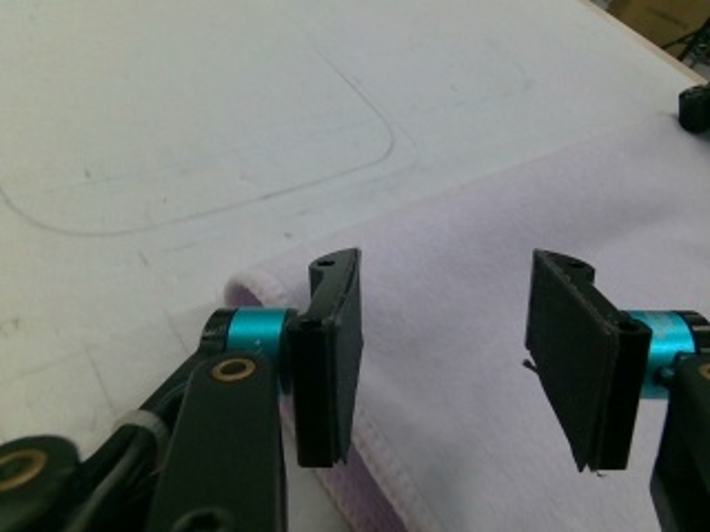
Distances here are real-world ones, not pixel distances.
How long would a straight line from point (198,149) to point (566,391) be?

~5.9 inches

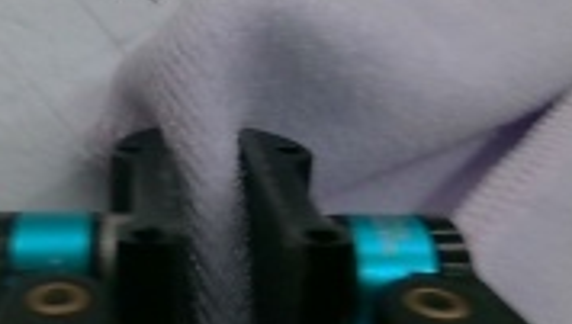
How long would a straight line from point (271,68) to point (490,187) be?

~1.9 inches

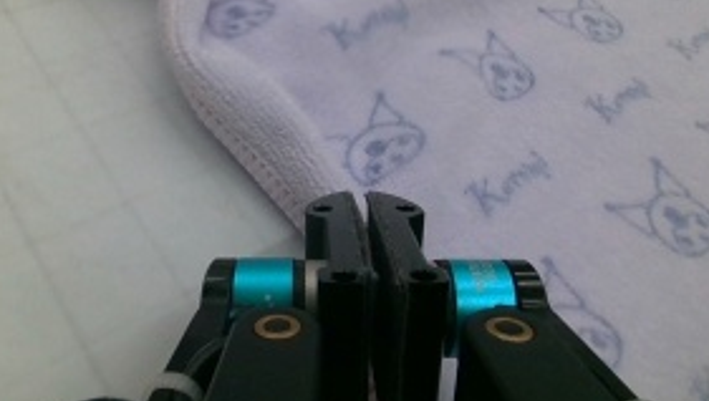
How long would a straight line from point (561,76) to point (304,112) be?

~3.6 inches

